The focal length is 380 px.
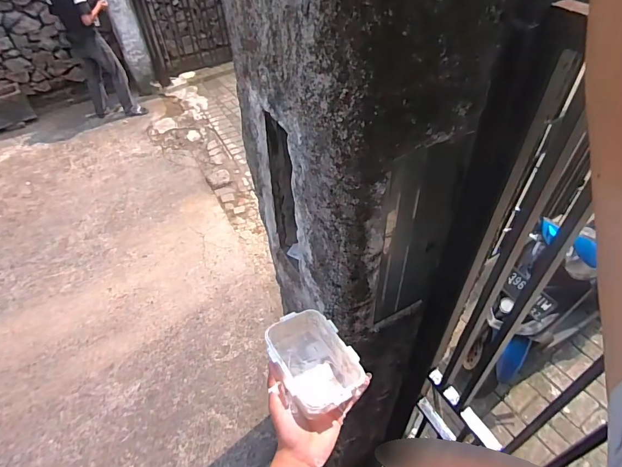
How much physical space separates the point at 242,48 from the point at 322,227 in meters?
0.345

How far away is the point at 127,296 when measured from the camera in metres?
2.599

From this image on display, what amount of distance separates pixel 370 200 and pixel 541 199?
0.813 feet

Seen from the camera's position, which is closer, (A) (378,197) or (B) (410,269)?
(A) (378,197)

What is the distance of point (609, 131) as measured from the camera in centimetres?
24.1

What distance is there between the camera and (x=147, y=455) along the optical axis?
74.93 inches

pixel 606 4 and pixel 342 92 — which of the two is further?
pixel 342 92

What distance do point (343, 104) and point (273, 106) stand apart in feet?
0.660

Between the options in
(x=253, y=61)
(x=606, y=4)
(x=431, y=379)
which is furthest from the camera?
(x=431, y=379)

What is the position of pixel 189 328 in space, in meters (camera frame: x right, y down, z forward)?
(-0.761, 0.591, 2.410)

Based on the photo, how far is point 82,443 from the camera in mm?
1942

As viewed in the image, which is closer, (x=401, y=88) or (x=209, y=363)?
(x=401, y=88)

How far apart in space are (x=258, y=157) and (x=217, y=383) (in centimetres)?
171.7

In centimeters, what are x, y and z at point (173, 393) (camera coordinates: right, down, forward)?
(-75.4, 88.3, 212.2)

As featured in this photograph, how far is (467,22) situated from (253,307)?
224.4 cm

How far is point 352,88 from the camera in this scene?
443 millimetres

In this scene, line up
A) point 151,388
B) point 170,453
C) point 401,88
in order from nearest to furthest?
1. point 401,88
2. point 170,453
3. point 151,388

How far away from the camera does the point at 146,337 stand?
7.730 feet

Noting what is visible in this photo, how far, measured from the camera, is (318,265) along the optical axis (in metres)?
0.715

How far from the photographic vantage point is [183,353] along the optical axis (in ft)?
7.508

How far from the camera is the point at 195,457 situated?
6.138ft

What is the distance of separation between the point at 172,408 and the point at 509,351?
1.706m

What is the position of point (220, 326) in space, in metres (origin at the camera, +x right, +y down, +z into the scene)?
(-0.569, 0.585, 2.417)
